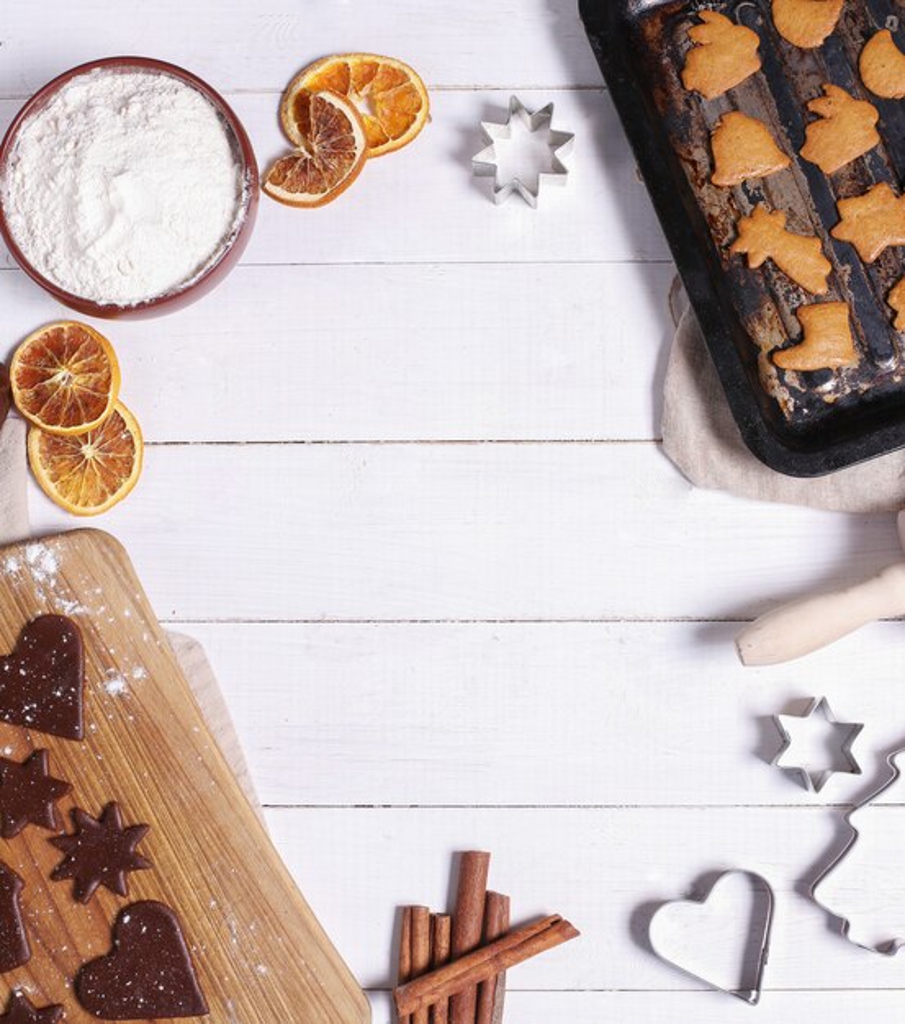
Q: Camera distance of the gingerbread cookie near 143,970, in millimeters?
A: 735
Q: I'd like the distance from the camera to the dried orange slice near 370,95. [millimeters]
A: 760
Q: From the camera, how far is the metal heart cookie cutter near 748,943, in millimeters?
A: 770
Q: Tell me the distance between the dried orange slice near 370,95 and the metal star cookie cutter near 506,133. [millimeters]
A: 61
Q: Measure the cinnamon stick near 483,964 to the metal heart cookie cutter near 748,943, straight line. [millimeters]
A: 117
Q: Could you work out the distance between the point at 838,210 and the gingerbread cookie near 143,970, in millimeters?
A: 429
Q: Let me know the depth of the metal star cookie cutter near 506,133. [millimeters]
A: 756
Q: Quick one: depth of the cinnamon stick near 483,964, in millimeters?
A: 756
